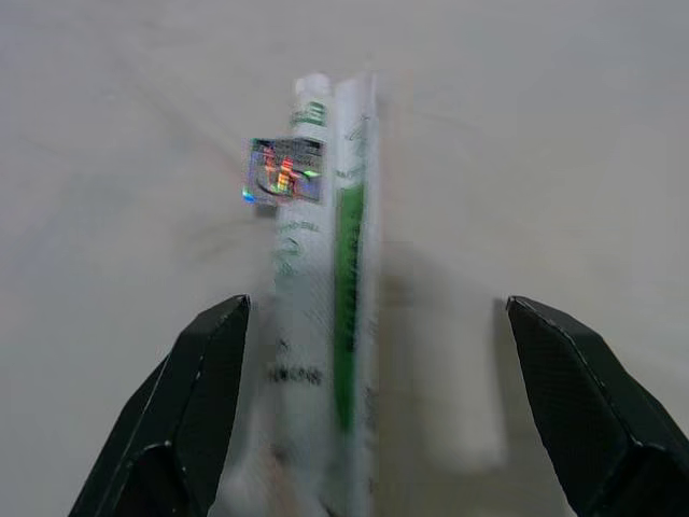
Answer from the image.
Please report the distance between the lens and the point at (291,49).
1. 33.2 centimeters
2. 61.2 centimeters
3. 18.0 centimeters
3

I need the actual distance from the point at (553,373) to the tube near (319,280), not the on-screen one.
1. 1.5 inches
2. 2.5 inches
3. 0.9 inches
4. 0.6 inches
2

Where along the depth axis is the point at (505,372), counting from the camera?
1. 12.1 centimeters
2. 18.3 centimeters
1

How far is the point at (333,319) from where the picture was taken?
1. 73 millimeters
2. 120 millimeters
2

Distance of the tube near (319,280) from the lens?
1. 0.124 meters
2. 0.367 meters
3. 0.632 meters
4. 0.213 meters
1

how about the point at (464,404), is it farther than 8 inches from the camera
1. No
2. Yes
1

